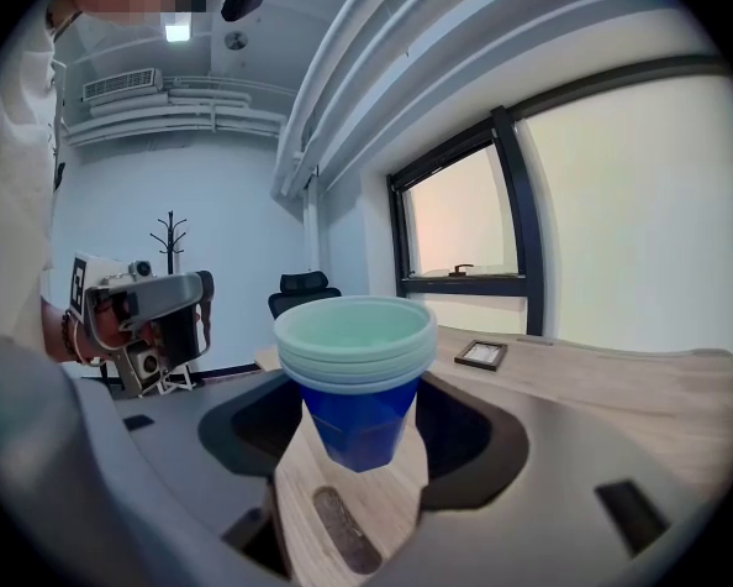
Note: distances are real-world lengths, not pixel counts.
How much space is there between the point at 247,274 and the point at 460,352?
200.2cm

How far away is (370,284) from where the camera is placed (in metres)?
1.30

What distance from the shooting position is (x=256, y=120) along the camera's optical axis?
1289 millimetres

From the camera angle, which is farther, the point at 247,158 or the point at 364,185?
the point at 247,158

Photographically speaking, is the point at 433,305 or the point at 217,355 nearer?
the point at 433,305

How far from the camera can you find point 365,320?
10.1 centimetres

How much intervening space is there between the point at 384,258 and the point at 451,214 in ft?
1.83

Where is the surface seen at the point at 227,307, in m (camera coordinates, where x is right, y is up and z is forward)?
(-1.433, -0.163, 1.650)

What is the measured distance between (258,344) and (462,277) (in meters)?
2.03

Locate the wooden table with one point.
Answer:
(606, 394)

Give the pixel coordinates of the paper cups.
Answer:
[357,377]

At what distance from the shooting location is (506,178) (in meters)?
0.68

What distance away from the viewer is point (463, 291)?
1035mm

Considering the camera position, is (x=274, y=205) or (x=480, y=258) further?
(x=274, y=205)

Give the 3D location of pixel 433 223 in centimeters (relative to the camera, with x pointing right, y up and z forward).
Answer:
(46.4, 47.6, 118.0)

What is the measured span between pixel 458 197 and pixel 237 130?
2284mm

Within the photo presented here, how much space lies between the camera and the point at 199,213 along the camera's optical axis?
55.20 inches

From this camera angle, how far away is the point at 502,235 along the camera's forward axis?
0.83 meters

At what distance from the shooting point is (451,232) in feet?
3.56
